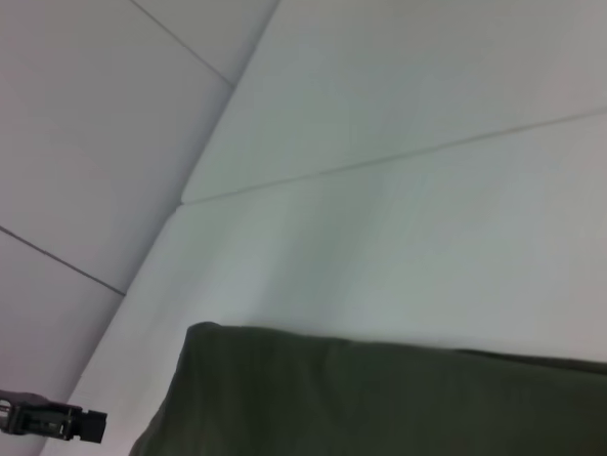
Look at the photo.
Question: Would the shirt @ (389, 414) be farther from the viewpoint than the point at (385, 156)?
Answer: no

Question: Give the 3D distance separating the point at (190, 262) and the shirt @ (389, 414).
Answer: Around 46.9 cm.

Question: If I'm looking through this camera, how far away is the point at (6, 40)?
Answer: I'd estimate 87.4 cm.

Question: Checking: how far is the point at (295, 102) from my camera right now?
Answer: Looks like 84.8 cm.

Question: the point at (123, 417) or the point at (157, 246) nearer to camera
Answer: The point at (123, 417) is nearer.

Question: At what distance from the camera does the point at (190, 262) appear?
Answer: Depth: 83.0 cm.

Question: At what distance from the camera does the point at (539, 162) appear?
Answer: Maybe 44.8 cm.

